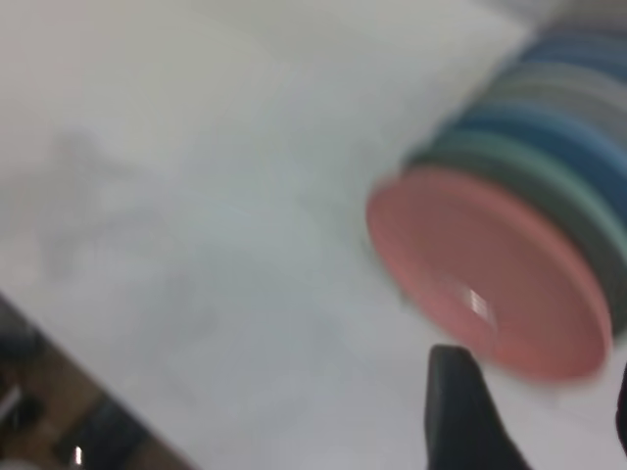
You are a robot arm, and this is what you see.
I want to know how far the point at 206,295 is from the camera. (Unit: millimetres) about 535 millimeters
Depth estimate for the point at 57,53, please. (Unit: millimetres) about 668 millimeters
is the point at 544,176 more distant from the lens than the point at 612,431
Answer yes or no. no
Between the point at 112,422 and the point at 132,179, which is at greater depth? the point at 112,422
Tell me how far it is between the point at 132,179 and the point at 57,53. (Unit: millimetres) about 197 millimeters
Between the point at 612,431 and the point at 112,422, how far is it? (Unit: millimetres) about 1052 millimeters
